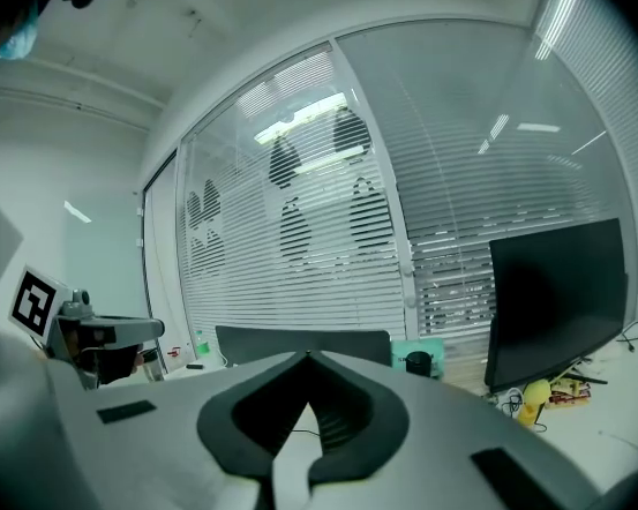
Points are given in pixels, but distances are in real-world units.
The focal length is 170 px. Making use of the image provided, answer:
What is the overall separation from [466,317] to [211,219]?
1.20 metres

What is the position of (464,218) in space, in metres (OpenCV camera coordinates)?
(0.433, -0.112, 0.433)

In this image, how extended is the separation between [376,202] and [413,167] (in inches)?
6.45

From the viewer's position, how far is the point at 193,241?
94.2 centimetres

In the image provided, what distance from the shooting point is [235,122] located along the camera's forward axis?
0.81 m

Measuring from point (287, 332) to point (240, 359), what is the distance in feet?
1.08

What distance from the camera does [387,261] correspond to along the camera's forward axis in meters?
0.53

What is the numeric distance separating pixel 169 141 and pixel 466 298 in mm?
2202

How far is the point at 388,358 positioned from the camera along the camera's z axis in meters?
0.45

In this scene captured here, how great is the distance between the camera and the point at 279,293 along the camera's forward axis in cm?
68.5

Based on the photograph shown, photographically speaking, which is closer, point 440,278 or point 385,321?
point 440,278

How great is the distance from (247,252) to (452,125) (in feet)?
3.10

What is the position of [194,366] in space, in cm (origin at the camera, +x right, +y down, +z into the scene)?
(-68.0, 60.5, 71.7)

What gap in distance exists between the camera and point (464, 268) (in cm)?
43.1

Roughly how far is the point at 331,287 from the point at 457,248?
0.42 metres

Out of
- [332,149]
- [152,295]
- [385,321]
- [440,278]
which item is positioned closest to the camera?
[440,278]

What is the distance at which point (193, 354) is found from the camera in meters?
0.86

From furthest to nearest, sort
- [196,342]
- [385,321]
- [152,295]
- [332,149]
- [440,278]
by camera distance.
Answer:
1. [152,295]
2. [196,342]
3. [332,149]
4. [385,321]
5. [440,278]

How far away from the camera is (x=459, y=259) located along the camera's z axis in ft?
1.43

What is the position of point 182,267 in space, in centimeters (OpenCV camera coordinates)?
(-87.3, 7.0, 94.0)

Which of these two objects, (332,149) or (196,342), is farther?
(196,342)

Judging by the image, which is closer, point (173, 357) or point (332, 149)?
point (332, 149)

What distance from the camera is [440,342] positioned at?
0.42 metres
